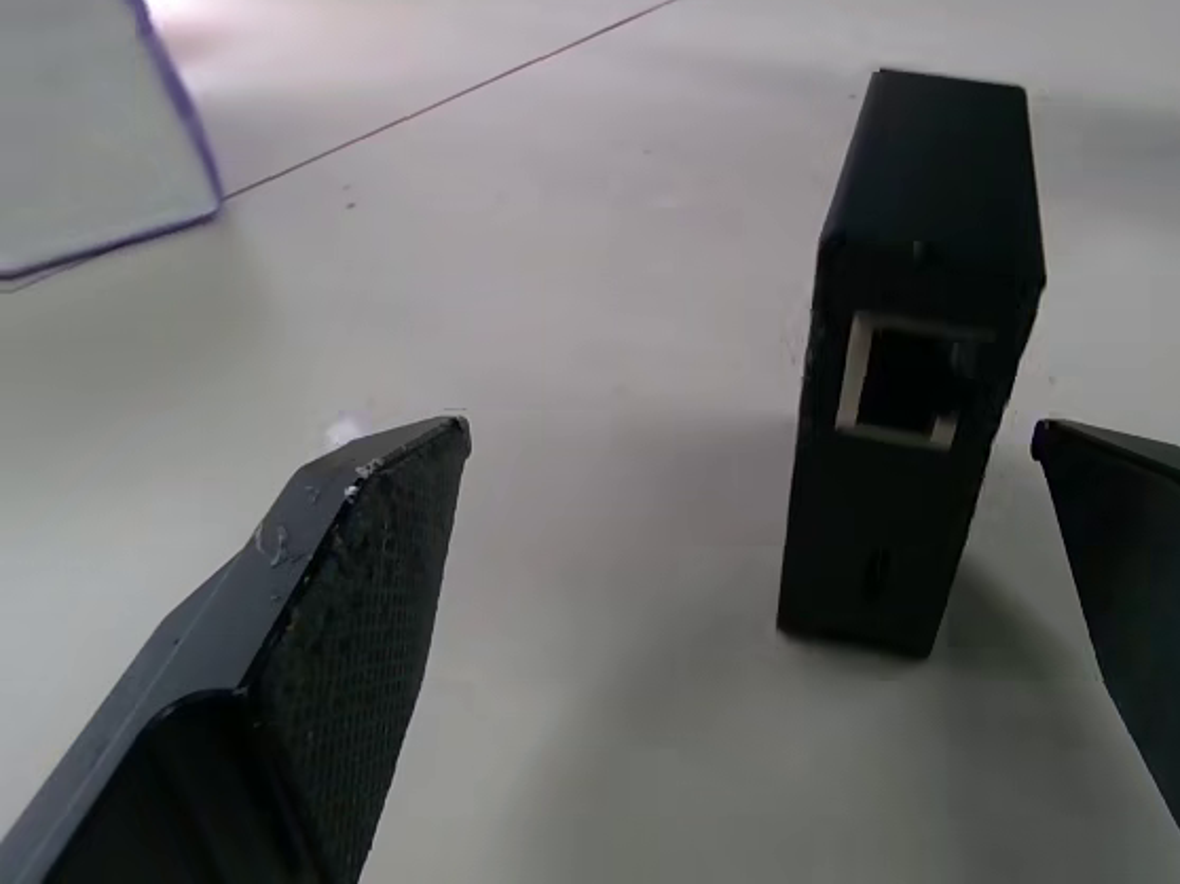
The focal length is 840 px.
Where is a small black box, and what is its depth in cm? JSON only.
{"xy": [927, 290], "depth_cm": 7.6}
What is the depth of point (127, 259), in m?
0.192
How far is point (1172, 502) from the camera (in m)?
0.075
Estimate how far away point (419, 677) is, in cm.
8.3
